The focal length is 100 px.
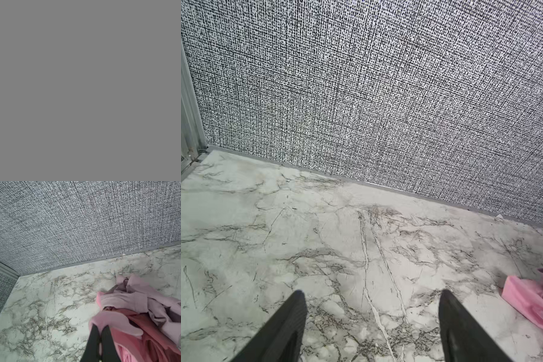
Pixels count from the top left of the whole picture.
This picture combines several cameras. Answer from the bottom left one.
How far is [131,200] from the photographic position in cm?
35.1

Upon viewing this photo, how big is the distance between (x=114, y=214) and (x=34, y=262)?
23.42 inches

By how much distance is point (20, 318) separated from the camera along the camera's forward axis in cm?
59.5

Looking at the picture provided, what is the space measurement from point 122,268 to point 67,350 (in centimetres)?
39.1

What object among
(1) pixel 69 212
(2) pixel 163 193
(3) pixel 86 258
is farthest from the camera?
(3) pixel 86 258

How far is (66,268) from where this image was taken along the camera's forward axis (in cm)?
64.5

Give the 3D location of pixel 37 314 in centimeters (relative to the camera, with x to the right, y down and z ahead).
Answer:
(-26.5, 20.5, 56.0)

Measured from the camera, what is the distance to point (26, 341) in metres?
0.508

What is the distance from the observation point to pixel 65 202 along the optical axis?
389mm

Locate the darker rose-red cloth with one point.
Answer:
(140, 323)

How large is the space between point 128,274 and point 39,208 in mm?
450

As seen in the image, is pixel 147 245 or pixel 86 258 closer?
pixel 147 245

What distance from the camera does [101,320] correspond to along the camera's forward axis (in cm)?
9.0

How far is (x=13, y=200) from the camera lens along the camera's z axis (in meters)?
0.409

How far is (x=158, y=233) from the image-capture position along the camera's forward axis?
0.432m

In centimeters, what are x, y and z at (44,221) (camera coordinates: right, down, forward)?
(-19.9, -20.8, 46.8)

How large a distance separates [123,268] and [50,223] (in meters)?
0.388

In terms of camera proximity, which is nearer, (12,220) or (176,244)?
(176,244)
